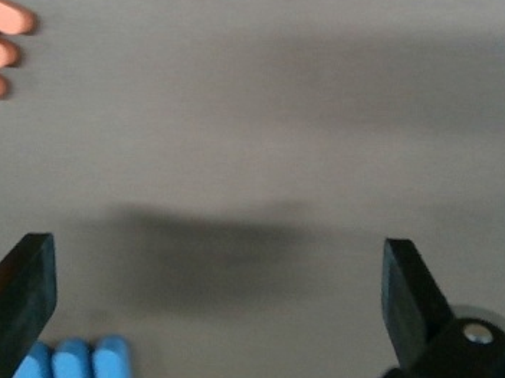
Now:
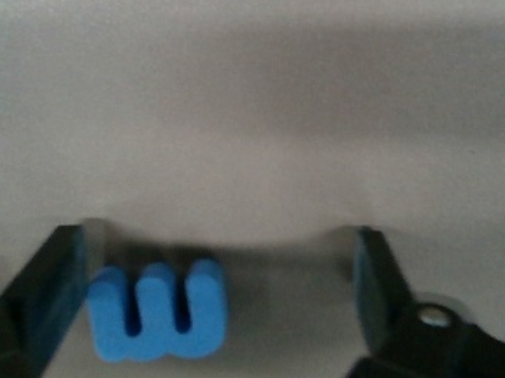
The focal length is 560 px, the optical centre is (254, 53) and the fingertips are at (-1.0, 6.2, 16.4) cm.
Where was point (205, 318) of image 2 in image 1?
out of view
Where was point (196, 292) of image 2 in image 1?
[102, 365]
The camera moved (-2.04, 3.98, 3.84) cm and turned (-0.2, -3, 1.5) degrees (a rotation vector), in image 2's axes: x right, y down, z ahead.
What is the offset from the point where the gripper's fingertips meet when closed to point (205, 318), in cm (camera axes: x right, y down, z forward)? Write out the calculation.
Same point in image 1: out of view, so can't triangulate
Depth by eye ~ 14.5 cm
Right of the camera = (x - centre x) * depth / focal length = (205 - 254) * 14.5 / 560 = -1.3 cm
Down from the camera = (y - centre y) * depth / focal length = (318 - 53) * 14.5 / 560 = 6.9 cm
Offset = (right, down, depth) - fingertips = (-1.3, 6.9, 14.5) - (-1.0, 6.2, 16.4) = (-0.3, 0.7, -1.9) cm
Would the fingertips close on that exact spot? yes
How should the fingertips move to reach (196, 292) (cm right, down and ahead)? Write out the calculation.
Same point in image 1: (102, 365)
Lens distortion: small
With the camera's turn undone = (102, 365) rotated by (0.2, 3, -1.5) degrees = (141, 362)
Shift in y = 362 - 292 = 70 px
Pixels from centre = 362 - 53 = 309 px
Depth = (focal length * move down - pixels from centre * move ahead) / shift = (560 * 3.98 - 309 * 3.84) / 70 = (2228.8 - 1186.56) / 70 = 1042.24 / 70 = 14.9 cm
Right of the camera = (x - centre x) * depth / focal length = (196 - 254) * 14.9 / 560 = -1.5 cm
Down from the camera = (y - centre y) * depth / focal length = (292 - 53) * 14.9 / 560 = 6.4 cm
Offset = (right, down, depth) - fingertips = (-1.5, 6.4, 14.9) - (-1.0, 6.2, 16.4) = (-0.5, 0.2, -1.5) cm
Would the fingertips close on that exact spot? yes
